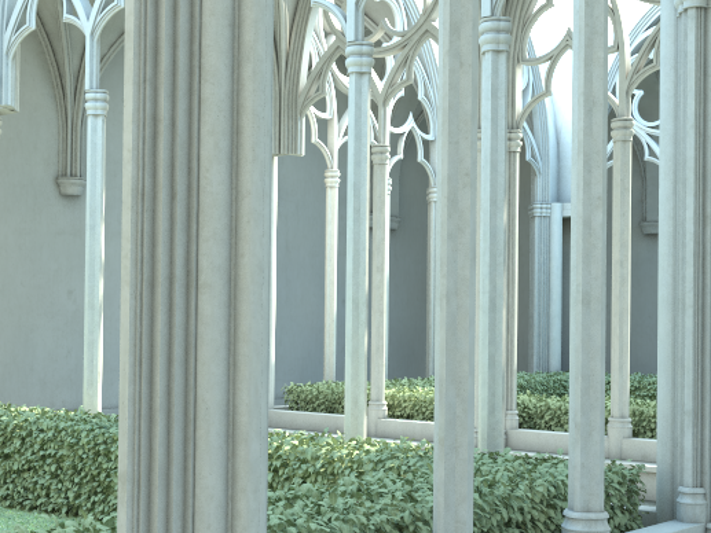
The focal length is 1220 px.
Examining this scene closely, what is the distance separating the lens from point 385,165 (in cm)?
1556

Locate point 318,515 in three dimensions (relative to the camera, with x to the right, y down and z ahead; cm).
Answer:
(-18, 121, 589)

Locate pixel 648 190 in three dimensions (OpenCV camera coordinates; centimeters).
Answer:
(630, -164, 2672)

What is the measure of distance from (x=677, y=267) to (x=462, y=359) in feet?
9.41

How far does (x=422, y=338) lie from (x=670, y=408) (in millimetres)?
19146

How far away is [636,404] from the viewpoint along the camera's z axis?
13.8 metres

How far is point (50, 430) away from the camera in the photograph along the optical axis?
1057 centimetres

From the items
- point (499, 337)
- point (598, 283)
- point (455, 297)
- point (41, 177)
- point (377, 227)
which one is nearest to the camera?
point (455, 297)

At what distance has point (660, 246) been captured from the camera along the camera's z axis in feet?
26.8

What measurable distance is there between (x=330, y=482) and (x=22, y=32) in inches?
262

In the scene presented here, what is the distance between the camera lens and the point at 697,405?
7.74m

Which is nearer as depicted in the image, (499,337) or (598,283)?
(598,283)

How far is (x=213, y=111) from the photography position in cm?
423

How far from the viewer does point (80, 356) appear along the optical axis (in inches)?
775

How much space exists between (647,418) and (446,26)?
8781 millimetres

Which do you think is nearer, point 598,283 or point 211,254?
point 211,254

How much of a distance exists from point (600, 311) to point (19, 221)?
13847mm

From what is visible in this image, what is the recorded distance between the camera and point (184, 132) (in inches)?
167

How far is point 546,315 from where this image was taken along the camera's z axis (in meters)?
22.9

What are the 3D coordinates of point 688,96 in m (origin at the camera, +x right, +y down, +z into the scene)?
(2.09, -1.07, 7.84)

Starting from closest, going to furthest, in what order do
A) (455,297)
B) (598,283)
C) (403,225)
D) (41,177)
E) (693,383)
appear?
(455,297) < (598,283) < (693,383) < (41,177) < (403,225)

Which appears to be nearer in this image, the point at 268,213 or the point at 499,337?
the point at 268,213

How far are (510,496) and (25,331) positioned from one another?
532 inches
